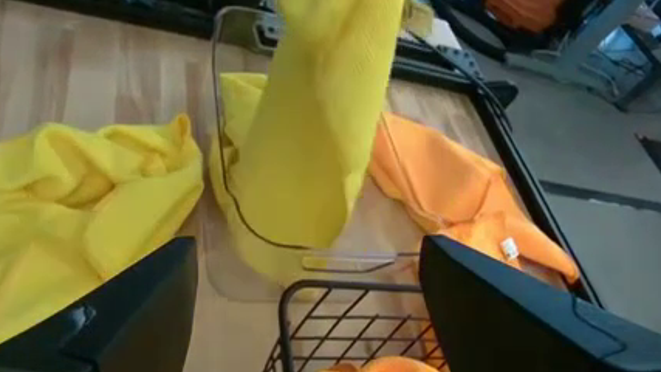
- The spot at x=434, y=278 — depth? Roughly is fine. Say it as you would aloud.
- Ten centimetres
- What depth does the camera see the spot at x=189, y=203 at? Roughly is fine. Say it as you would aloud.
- Forty centimetres
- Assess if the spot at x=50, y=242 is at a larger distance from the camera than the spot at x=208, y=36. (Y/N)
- N
